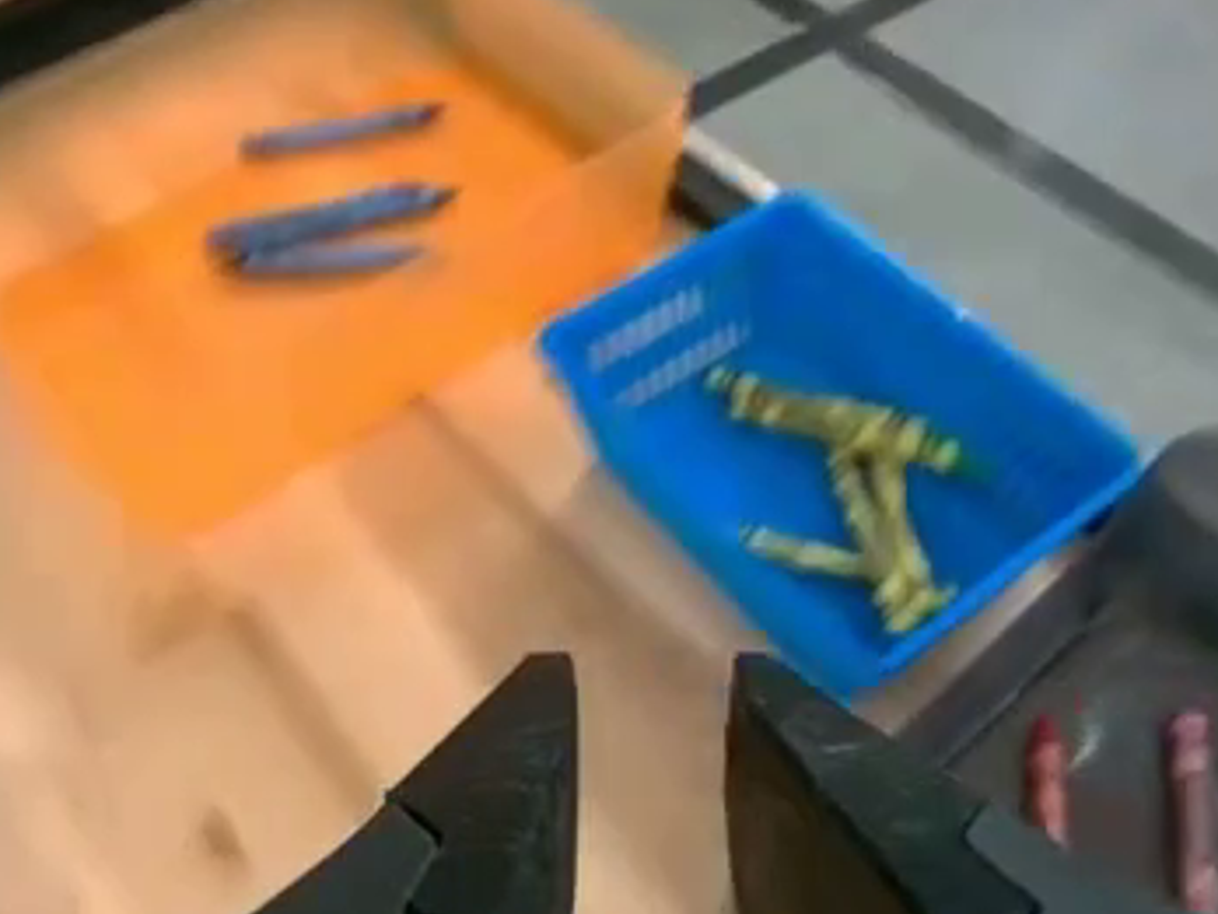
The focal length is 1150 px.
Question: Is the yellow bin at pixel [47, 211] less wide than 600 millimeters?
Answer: yes

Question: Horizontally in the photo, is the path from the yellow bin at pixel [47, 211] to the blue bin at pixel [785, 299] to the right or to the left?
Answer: right

